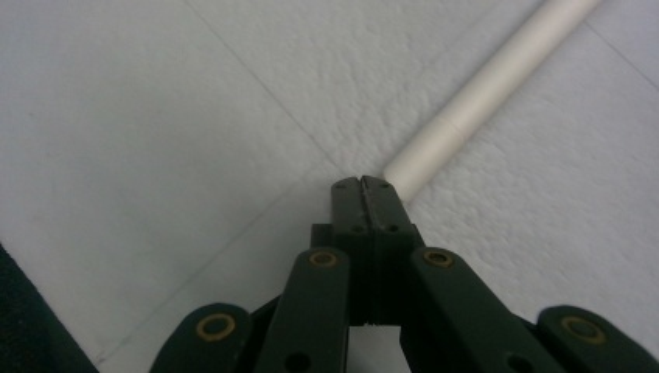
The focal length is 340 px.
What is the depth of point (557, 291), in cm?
10.7
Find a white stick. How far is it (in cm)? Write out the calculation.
Pixel: (440, 139)
Edge pixels: (474, 74), (502, 101)
Apparent span = sqrt((502 - 474)^2 + (101 - 74)^2) = 39 px
Actual span: about 1.3 cm
Depth = focal length * actual span / apparent span = 340 * 1.3 / 39 = 11.3 cm
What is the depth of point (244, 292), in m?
0.12
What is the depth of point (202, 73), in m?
0.12
